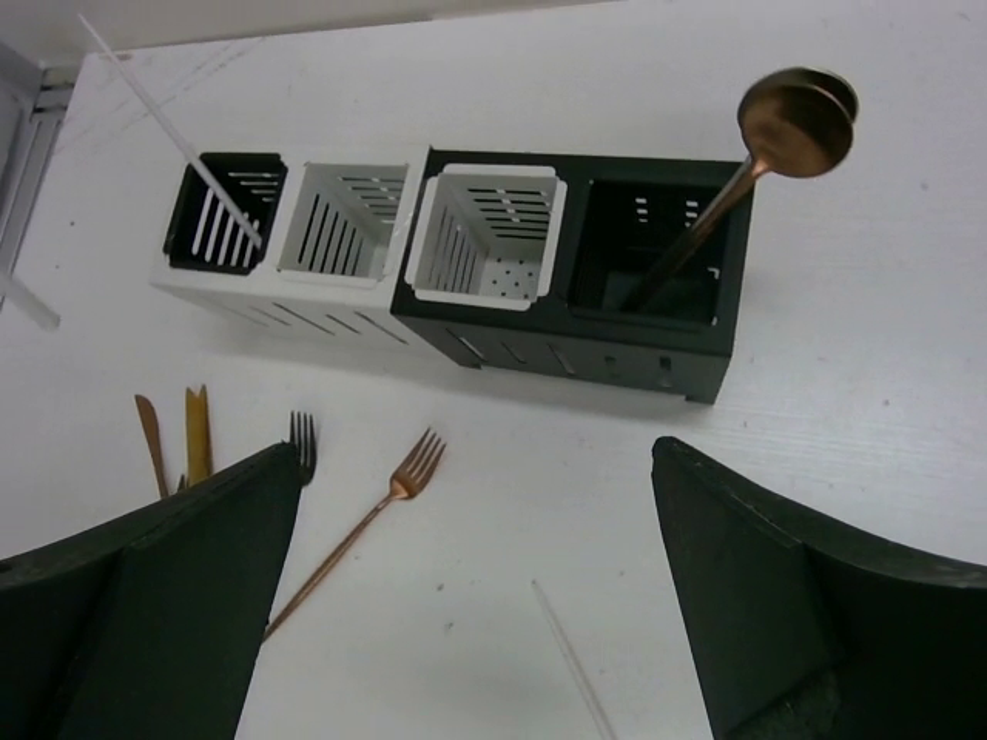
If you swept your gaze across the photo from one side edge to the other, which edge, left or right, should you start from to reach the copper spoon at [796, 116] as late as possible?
left

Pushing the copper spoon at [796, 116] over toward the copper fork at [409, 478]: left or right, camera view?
left

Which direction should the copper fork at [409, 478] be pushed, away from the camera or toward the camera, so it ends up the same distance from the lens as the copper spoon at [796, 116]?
toward the camera

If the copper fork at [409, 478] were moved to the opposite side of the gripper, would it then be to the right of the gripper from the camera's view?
yes

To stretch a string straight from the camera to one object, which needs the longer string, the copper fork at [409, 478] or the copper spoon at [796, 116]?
the copper fork

